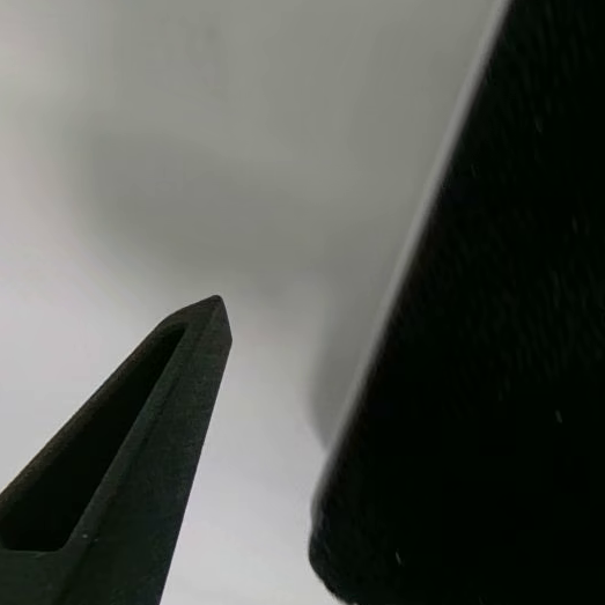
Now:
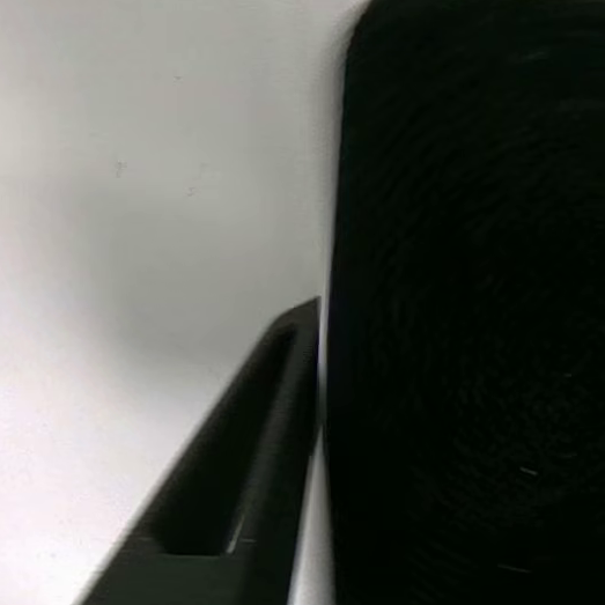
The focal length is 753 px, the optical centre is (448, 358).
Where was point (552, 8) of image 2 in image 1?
out of view
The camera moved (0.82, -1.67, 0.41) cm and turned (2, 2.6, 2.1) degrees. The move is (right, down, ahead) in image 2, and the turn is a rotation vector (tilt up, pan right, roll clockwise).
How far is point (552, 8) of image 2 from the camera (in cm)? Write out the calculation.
In image 1: out of view, so can't triangulate
Depth by eye ≈ 8.1 cm
